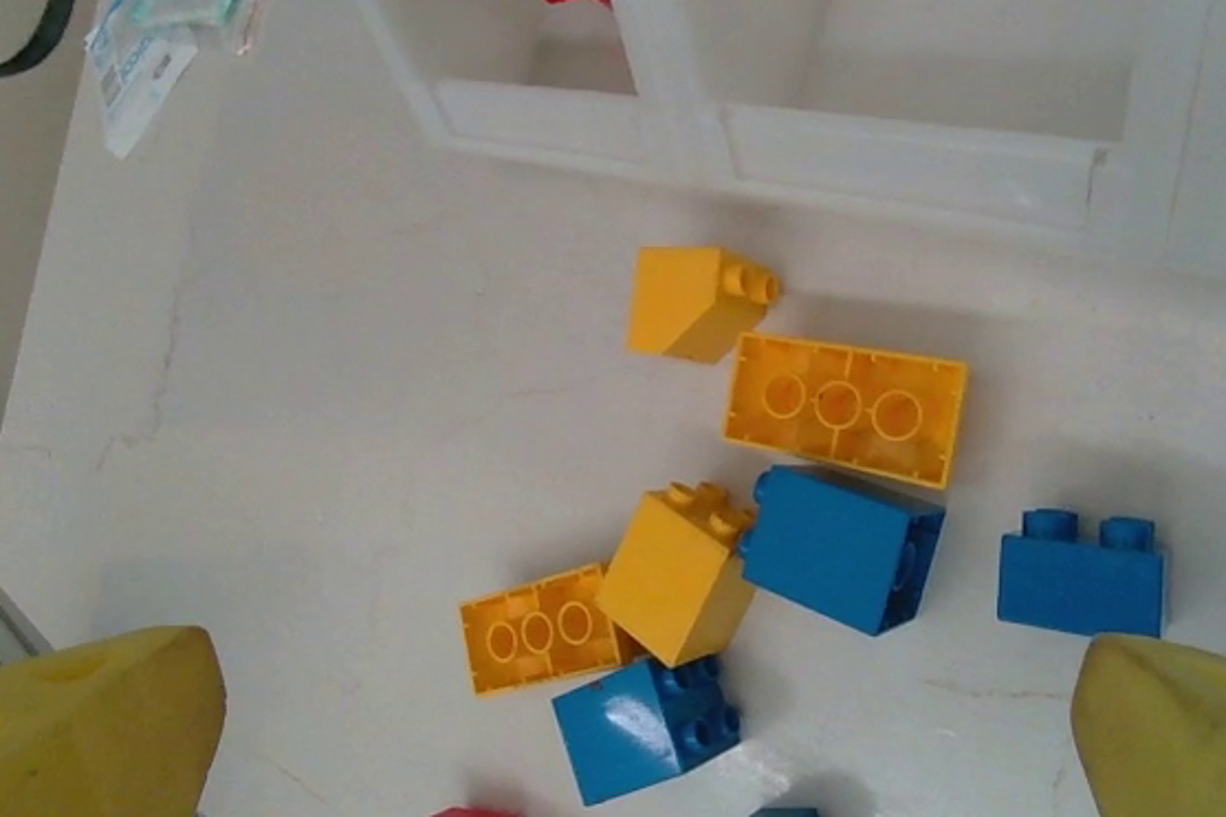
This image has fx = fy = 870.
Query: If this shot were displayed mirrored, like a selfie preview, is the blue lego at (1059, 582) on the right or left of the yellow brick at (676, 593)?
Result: Left
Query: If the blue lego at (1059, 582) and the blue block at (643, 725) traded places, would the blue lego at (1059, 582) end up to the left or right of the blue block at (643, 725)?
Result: Left
